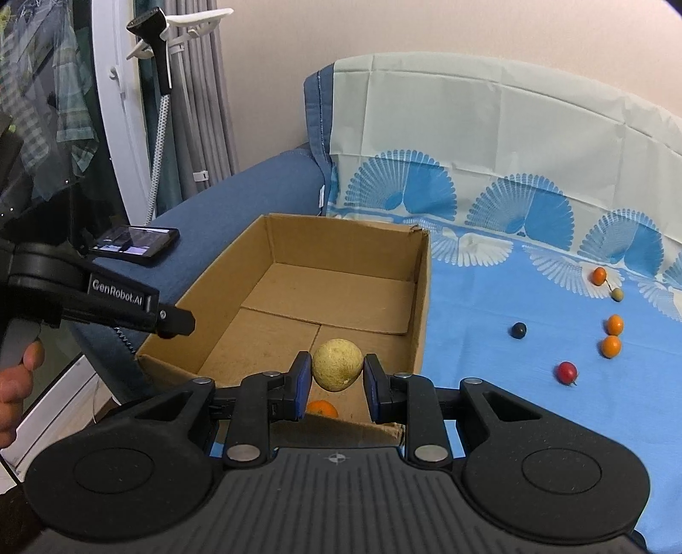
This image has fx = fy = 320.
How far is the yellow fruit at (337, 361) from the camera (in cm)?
13.6
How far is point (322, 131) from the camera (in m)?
0.72
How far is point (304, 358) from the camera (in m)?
0.13
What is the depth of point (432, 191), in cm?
68.0
